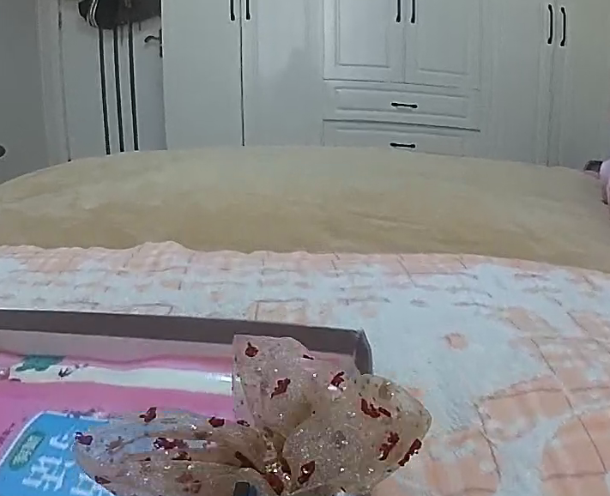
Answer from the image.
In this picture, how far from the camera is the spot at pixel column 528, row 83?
Estimated at 2497 mm.
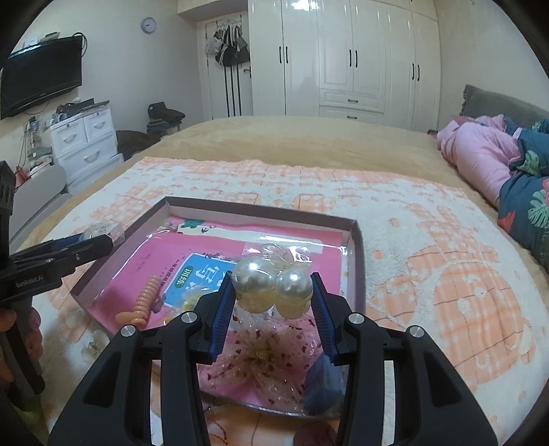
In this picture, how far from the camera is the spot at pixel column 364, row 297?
Estimated at 164 mm.
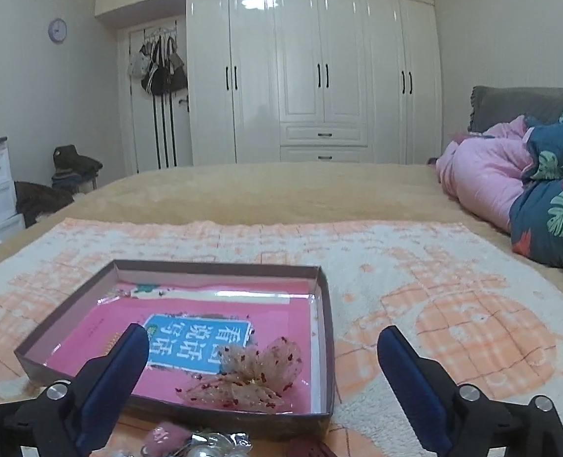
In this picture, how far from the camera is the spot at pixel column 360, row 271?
Estimated at 430 mm.
